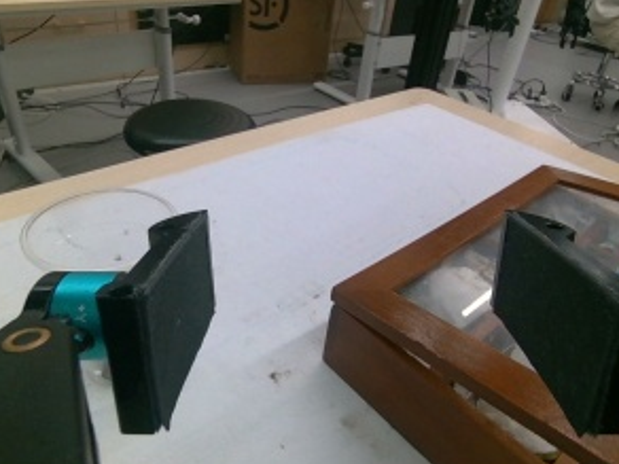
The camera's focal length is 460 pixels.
The z-distance from the camera to the spot at (x=603, y=159) is 2.0 ft.
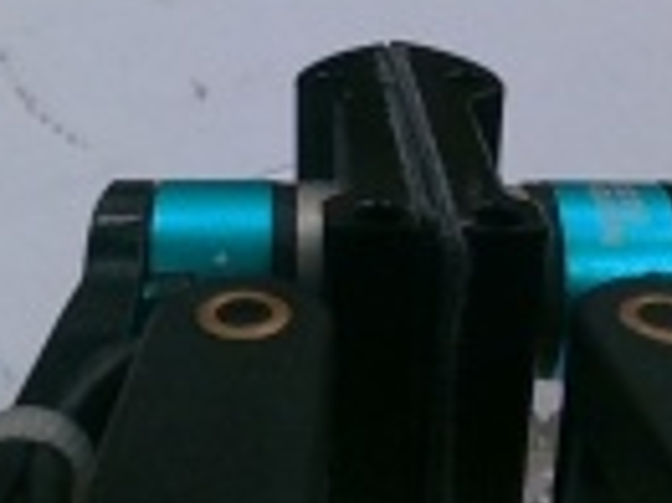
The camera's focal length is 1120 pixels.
The z-distance from the camera to the spot at (x=510, y=274) is 0.3 ft.
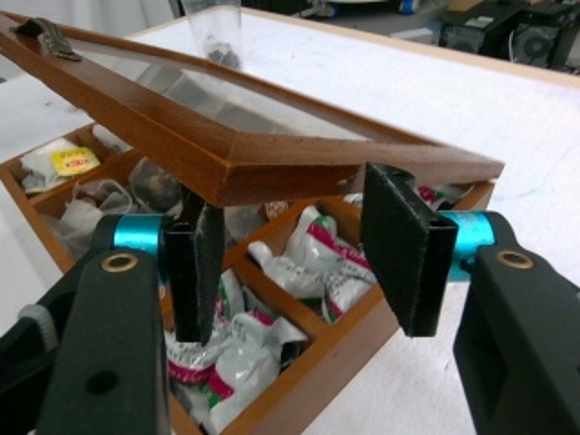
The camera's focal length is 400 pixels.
The z-distance from the camera to the spot at (x=174, y=26) is 2.1 ft.
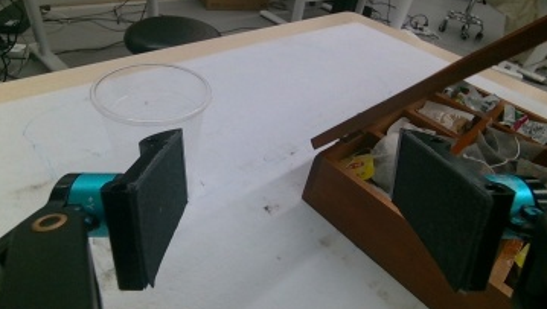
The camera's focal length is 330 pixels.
The z-distance from the camera to the spot at (x=296, y=250) is 0.8 ft.
